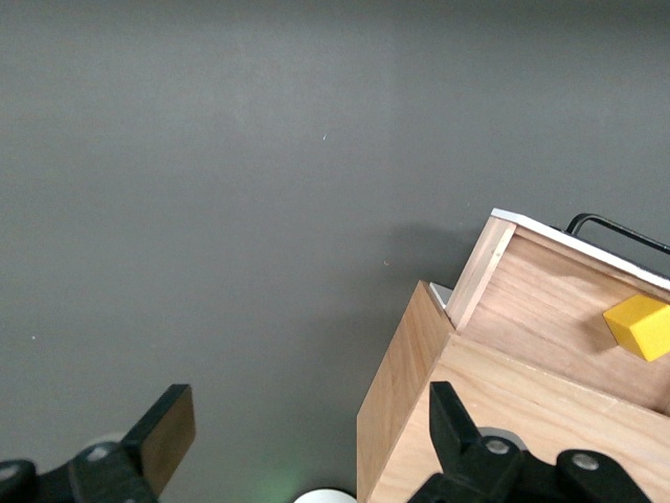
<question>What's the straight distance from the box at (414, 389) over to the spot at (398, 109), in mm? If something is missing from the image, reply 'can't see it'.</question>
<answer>368 millimetres</answer>
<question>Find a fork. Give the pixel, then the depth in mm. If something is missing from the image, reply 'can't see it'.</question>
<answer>can't see it</answer>
